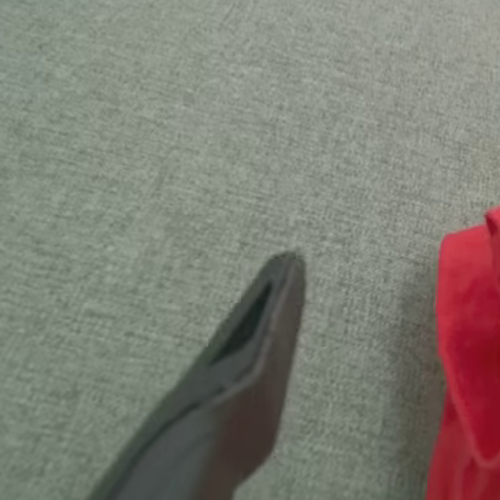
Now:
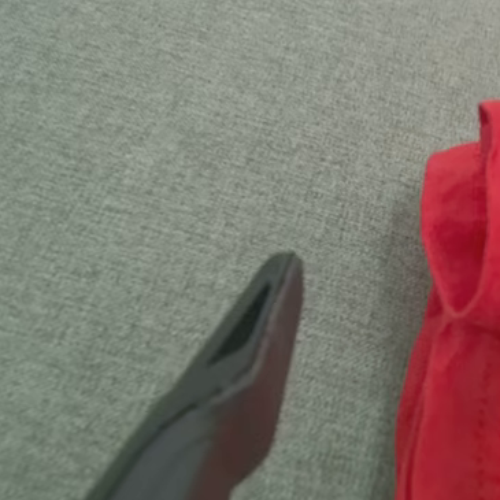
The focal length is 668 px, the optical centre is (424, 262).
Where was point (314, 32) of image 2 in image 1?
[309, 86]
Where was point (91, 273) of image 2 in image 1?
[71, 394]
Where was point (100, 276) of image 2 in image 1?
[82, 396]
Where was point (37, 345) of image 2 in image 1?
[13, 487]
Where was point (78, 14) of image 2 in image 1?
[52, 79]
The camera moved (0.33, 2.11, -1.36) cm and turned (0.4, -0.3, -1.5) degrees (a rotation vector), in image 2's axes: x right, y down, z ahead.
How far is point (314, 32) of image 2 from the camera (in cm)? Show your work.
In image 1: (309, 86)
Lens distortion: small
Without the rotation = (309, 86) rotated by (-0.4, 0.3, 1.5) degrees = (317, 88)
Shift in y = 88 - 32 = 56 px
Pixels from centre = 88 - 262 = -174 px
Depth = (focal length · move down - pixels from centre · move ahead) / shift = (668 · 2.11 - (-174) · (-1.36)) / 56 = (1409.48 - 236.64) / 56 = 1172.84 / 56 = 20.9 cm
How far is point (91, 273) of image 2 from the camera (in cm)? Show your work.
In image 1: (71, 394)
Lens distortion: small
Without the rotation = (71, 394) rotated by (-0.4, 0.3, 1.5) degrees = (72, 389)
Shift in y = 389 - 273 = 116 px
Pixels from centre = 389 - 262 = 127 px
Depth = (focal length · move down - pixels from centre · move ahead) / shift = (668 · 2.11 - 127 · (-1.36)) / 116 = (1409.48 - (-172.72)) / 116 = 1582.2 / 116 = 13.6 cm
